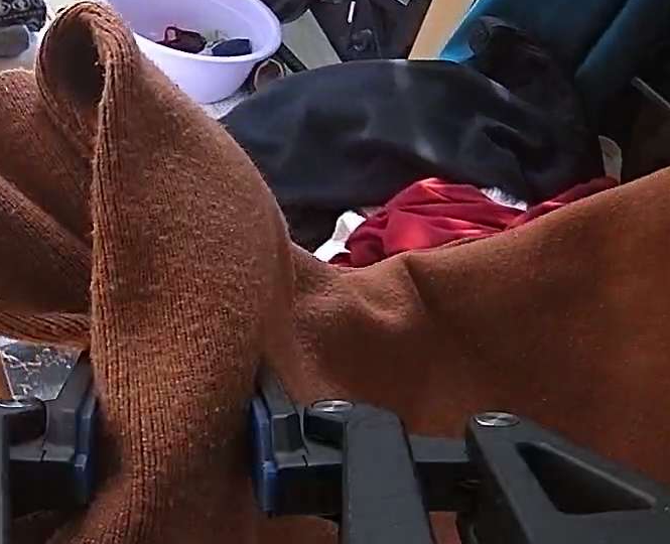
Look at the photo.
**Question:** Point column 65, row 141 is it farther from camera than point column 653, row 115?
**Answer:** no

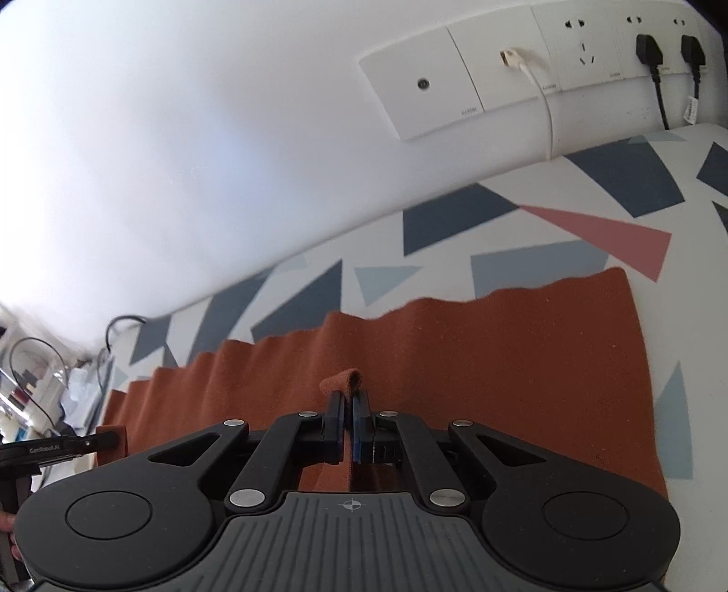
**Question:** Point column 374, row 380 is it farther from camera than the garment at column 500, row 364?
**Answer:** yes

